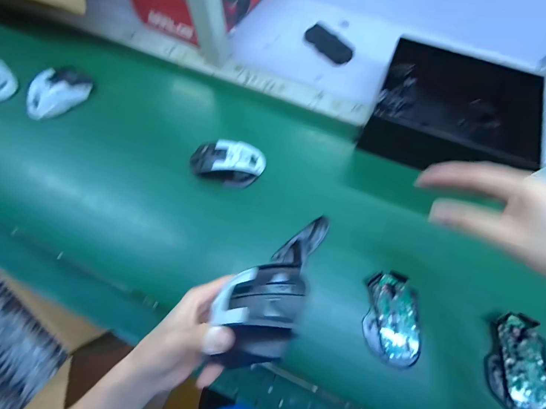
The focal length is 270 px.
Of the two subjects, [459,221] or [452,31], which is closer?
[459,221]

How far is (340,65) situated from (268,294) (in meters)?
0.49

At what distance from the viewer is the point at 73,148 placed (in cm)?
51.4

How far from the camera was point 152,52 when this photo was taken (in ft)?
1.77

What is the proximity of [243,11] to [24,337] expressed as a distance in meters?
0.88

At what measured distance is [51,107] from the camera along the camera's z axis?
0.49 metres

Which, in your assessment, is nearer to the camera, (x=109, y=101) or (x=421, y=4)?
(x=109, y=101)

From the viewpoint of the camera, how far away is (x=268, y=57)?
54.6 cm

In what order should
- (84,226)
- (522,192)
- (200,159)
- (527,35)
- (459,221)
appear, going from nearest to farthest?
(522,192)
(459,221)
(200,159)
(84,226)
(527,35)

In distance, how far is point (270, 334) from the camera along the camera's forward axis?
0.20 metres

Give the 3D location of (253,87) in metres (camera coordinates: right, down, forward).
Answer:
(-0.038, -0.224, 0.524)

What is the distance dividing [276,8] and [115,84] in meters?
0.39

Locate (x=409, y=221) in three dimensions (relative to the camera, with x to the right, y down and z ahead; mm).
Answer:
(228, 29, 459)

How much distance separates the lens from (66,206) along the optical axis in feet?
1.53

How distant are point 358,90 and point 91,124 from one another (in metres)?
0.51

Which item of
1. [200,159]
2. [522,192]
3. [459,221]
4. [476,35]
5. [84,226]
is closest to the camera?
[522,192]

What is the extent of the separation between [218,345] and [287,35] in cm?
58.8

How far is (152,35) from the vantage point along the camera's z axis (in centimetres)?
56.2

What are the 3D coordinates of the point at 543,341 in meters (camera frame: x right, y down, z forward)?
(0.345, 0.175, 0.350)

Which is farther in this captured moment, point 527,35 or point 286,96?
point 527,35

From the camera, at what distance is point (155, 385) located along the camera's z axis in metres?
0.25

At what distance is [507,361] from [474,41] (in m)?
0.74

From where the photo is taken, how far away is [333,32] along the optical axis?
554mm
